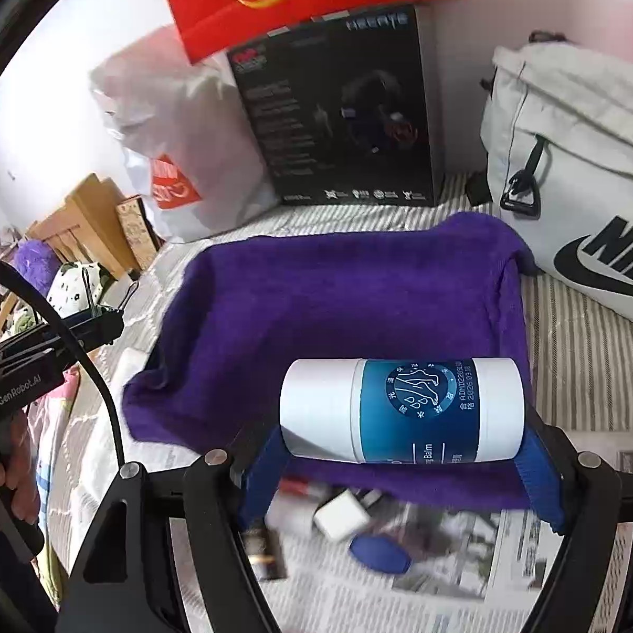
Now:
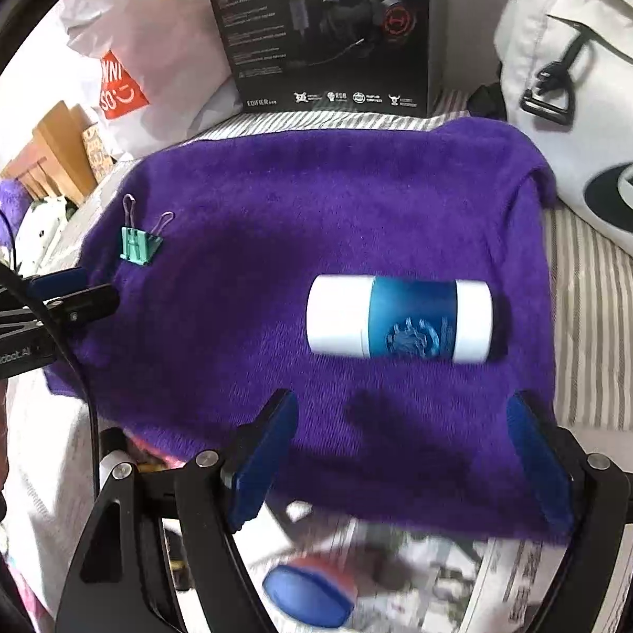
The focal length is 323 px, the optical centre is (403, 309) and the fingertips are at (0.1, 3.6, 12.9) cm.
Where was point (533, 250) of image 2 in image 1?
[515, 310]
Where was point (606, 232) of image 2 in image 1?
[576, 287]
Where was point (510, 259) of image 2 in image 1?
[502, 318]
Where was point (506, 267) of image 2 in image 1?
[499, 324]
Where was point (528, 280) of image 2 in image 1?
[512, 332]
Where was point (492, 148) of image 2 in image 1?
[483, 238]
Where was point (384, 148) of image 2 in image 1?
[403, 245]
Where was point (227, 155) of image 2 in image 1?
[281, 251]
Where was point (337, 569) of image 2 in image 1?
[397, 543]
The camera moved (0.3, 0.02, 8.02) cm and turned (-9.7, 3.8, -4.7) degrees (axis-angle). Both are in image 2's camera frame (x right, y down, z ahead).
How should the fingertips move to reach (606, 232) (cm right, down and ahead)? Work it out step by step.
In image 1: (576, 287)
Lens distortion: too large to triangulate
Depth by eye: about 18.1 cm
Right of the camera: about 13.6 cm
Down from the camera: about -5.1 cm
From the fingertips = (right, down, depth) - fingertips = (13.6, -5.1, 18.1) - (0.1, 3.6, 12.9) = (13.5, -8.7, 5.2) cm
Between the fingers? no
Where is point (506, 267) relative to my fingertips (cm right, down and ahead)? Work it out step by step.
In image 1: (499, 324)
Lens distortion: small
With the camera's turn undone = (499, 324) rotated by (9.7, -3.8, 4.7) degrees = (477, 276)
Shift in x = 477 - 506 = -29 px
Pixels from centre = 477 - 403 = 74 px
Depth = (focal length * move right - pixels from centre * move ahead) / shift = (323 * 0.3 - 74 * 8.02) / (-29) = (96.9 - 593.48) / (-29) = -496.58 / (-29) = 17.1 cm
Right of the camera: about 5.7 cm
Down from the camera: about -2.3 cm
From the fingertips = (right, down, depth) - fingertips = (5.7, -2.3, 17.1) - (0.1, 3.6, 12.9) = (5.6, -5.9, 4.2) cm
Between the fingers? no
